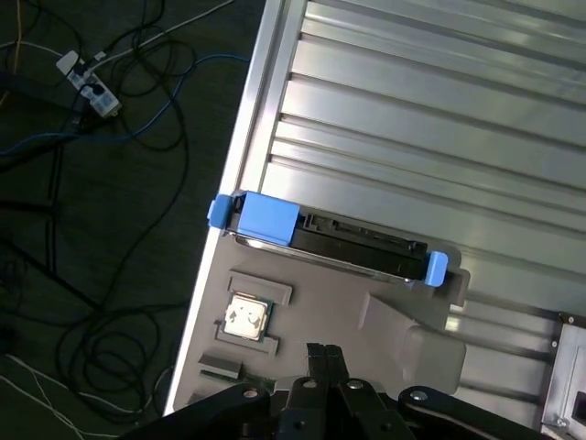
[request] Figure out whether the grey fixture plate at pixel <385, 322> or the small square chip at pixel <244, 315> is nearer the camera.
[reply] grey fixture plate
[request] Out of the disk at pixel <329, 241> and the power strip at pixel <87, 92>, which is closer in?
[reply] disk
[request] Estimate the camera's range to the spot at pixel <197, 267>. (Unit: millimeters) Digits only.
[reply] 1126
